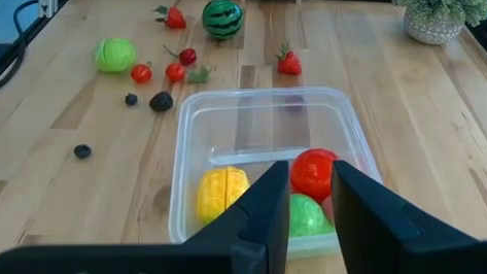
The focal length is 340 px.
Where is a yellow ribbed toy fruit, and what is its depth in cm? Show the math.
Location: (225, 182)
Endpoints: (196, 208), (240, 169)
Span in the image = sqrt((240 - 196)**2 + (208 - 169)**2) = 59 px
True span ~ 5.0 cm
Depth = focal length * true span / span in the image = 340 * 5.0 / 59 = 28.8 cm
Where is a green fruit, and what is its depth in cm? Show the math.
Location: (222, 12)
Endpoints: (207, 4), (236, 32)
Span in the image = sqrt((236 - 207)**2 + (32 - 4)**2) = 40 px
True span ~ 5.5 cm
Depth = focal length * true span / span in the image = 340 * 5.5 / 40 = 46.8 cm
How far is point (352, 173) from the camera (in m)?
0.094
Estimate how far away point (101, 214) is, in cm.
29.6
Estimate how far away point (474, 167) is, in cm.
37.6
